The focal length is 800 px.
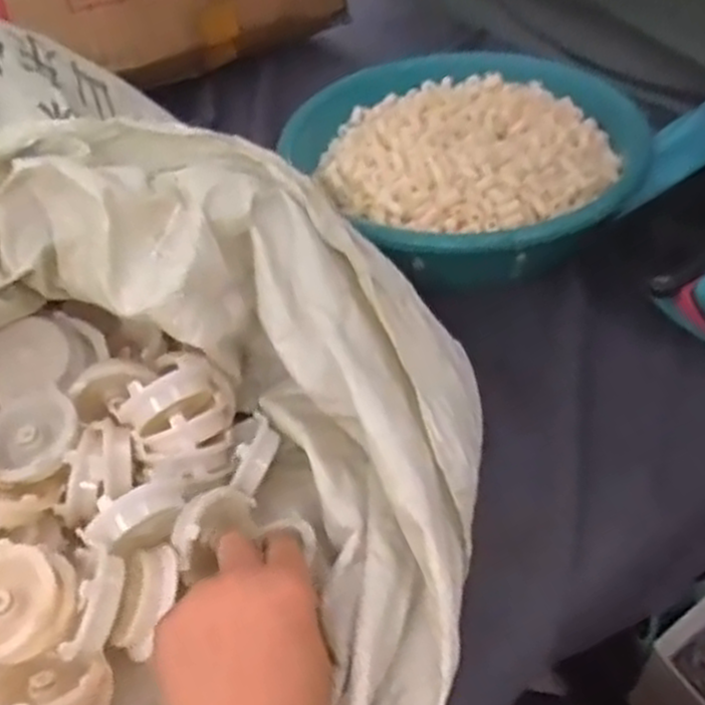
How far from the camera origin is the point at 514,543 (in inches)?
16.81

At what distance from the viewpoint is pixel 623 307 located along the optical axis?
551 millimetres

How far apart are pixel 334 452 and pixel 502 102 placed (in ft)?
1.122

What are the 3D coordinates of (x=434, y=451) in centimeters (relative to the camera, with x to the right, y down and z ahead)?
(4.2, 5.0, 40.4)

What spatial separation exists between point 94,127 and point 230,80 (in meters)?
0.419

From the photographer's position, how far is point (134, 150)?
18.09 inches

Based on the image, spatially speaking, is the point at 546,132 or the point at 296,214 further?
the point at 546,132

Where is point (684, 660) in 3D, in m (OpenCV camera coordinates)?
(0.307, 0.284, 0.721)

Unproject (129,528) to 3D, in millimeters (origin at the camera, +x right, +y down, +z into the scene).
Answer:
(-116, 91, 410)

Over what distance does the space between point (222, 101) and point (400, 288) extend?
46.8 centimetres

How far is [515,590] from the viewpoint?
1.363ft

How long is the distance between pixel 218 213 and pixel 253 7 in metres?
0.432

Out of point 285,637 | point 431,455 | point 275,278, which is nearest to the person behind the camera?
point 285,637

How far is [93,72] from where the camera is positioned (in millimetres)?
607

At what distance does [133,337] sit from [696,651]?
1.893 feet

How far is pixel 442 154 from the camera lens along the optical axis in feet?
1.932

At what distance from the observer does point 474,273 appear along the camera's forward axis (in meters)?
0.557

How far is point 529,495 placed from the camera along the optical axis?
1.454 ft

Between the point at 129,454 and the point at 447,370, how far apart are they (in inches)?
7.28

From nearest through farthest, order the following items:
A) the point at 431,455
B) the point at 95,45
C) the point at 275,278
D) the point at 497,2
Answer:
the point at 431,455
the point at 275,278
the point at 95,45
the point at 497,2

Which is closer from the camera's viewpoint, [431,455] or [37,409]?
[431,455]

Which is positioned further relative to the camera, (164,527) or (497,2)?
(497,2)

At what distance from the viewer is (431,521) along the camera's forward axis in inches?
14.78
